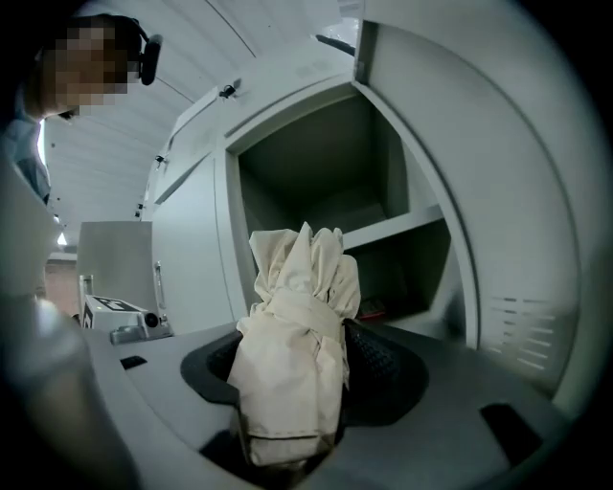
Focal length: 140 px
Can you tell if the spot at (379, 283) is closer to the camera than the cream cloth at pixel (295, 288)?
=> No.
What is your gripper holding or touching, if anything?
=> My gripper is holding a bundled piece of cream-coloured fabric.
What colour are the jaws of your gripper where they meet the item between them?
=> The gripping parts of the jaws are black.
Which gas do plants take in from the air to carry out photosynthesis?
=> Plants take in carbon dioxide for photosynthesis.
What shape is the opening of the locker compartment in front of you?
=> The opening is roughly rectangular, though the wide lens makes its edges look curved.
